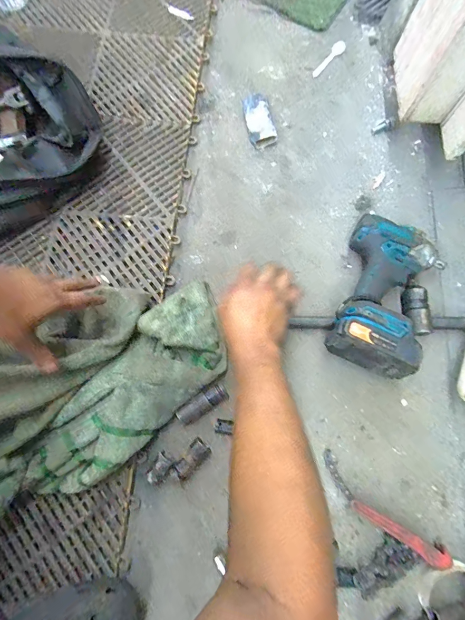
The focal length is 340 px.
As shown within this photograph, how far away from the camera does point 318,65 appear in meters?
0.67

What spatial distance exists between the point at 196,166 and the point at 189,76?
188 mm

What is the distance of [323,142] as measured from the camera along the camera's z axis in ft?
2.06

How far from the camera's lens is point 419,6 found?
514 mm

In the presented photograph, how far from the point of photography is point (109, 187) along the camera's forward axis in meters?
0.59

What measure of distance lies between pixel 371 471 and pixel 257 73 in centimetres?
74.1

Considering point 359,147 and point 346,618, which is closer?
point 346,618

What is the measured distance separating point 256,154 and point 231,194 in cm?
9.7

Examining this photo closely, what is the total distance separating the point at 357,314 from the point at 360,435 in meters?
0.19

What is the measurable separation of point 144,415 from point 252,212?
37.6cm

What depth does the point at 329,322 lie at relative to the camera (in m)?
0.52

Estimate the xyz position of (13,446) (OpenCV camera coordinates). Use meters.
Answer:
(-0.275, 0.171, 0.422)

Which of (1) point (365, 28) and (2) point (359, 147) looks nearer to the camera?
(2) point (359, 147)

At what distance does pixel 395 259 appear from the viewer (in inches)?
20.07

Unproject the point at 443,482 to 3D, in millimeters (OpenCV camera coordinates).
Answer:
(303, 249, 484)

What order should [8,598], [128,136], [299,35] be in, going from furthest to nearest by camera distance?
[299,35] → [128,136] → [8,598]

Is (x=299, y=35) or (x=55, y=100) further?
(x=299, y=35)

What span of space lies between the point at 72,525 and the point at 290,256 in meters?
0.51

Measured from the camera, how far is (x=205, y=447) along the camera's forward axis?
0.48m

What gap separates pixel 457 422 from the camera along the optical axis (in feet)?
1.64

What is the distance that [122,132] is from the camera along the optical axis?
61.2cm

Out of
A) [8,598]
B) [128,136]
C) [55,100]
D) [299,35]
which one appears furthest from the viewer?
[299,35]

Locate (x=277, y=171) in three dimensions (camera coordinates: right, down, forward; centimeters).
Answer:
(8.1, -25.2, 61.3)
